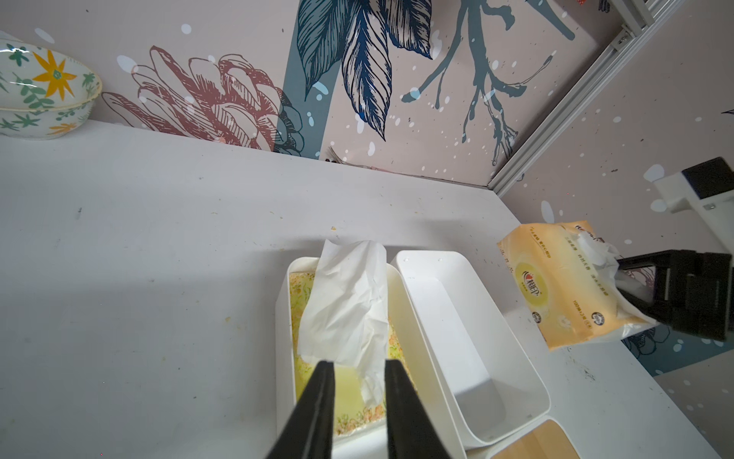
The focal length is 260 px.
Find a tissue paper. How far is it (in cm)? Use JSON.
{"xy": [345, 327], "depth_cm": 20.6}
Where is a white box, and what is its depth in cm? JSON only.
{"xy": [409, 337], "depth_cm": 25.2}
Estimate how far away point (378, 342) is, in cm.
21.7
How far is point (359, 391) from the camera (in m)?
0.193
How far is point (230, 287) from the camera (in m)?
0.258
